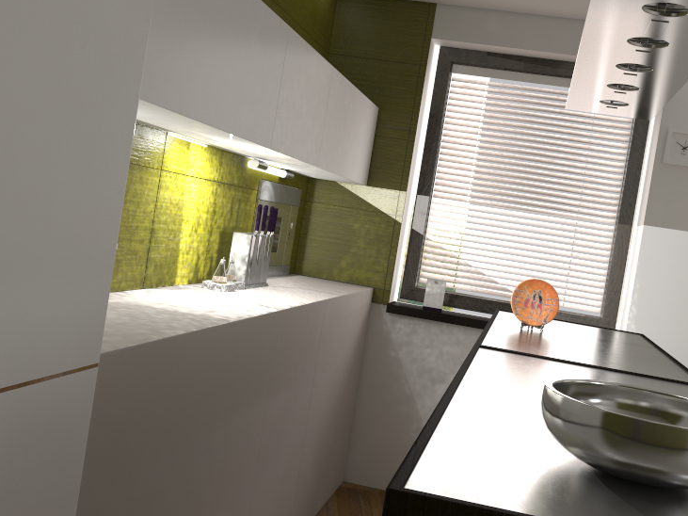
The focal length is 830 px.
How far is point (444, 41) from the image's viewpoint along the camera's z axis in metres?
4.54

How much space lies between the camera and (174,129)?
8.97ft

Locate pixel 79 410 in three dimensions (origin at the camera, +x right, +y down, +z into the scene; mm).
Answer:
(-516, 297, 1667)

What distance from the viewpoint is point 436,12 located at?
450cm

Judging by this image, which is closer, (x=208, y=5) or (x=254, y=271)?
(x=208, y=5)

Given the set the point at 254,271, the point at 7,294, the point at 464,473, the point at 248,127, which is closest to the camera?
the point at 464,473

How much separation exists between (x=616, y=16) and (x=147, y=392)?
54.4 inches

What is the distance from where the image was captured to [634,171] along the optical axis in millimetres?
4426

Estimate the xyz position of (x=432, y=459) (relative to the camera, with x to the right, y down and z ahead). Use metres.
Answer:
(0.12, 0.27, 1.13)

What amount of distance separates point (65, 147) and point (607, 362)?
172 cm

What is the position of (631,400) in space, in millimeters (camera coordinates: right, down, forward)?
(470, 234, 1348)

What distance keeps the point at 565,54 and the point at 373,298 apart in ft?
5.47

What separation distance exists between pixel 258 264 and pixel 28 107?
7.40 ft

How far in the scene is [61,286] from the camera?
153 cm

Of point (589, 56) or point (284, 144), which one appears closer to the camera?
point (589, 56)

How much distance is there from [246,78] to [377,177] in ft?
6.74

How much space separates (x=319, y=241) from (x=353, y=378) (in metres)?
0.78

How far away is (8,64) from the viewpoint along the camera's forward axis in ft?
4.20

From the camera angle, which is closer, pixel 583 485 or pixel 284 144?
pixel 583 485

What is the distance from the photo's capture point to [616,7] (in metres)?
1.80

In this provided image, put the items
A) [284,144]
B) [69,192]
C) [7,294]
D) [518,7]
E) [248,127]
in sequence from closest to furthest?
[7,294], [69,192], [248,127], [284,144], [518,7]

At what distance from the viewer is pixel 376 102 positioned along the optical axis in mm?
4577

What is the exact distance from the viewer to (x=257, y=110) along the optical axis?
2.73m
